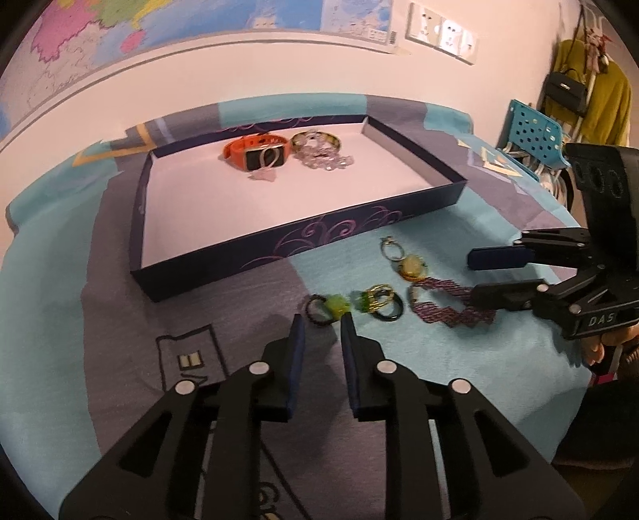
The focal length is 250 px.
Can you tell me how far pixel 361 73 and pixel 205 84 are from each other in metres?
0.26

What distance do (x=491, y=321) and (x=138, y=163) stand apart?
44.2cm

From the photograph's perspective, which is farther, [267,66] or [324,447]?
[267,66]

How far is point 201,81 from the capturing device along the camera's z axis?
0.24m

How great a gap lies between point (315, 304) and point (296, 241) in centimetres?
4.2

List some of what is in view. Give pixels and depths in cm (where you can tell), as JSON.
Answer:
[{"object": "yellow coat", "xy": [599, 95]}, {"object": "dark blue tray", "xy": [415, 199], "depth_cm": 18.9}, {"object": "orange watch", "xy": [255, 150], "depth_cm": 21.5}, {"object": "yellow stone pendant", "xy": [413, 265], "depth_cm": 16.2}, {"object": "green-stone ring", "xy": [333, 306]}, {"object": "clear bead bracelet", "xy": [326, 158]}]

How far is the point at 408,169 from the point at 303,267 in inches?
7.82

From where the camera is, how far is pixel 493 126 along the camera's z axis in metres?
0.60

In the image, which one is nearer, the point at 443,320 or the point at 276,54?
the point at 443,320

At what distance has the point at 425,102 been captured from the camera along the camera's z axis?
1.433 ft

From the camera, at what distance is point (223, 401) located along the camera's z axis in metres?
0.06

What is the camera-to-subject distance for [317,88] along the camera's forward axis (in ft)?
1.09

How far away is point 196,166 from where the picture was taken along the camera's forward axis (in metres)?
0.23

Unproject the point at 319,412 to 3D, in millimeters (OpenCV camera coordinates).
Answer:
(-1, 76, 105)

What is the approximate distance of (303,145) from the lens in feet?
0.81

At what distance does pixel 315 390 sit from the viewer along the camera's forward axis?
4.43 inches

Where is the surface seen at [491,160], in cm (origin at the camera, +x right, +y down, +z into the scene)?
(32.6, -18.8, 36.3)

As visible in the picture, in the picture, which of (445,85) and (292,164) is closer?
(292,164)
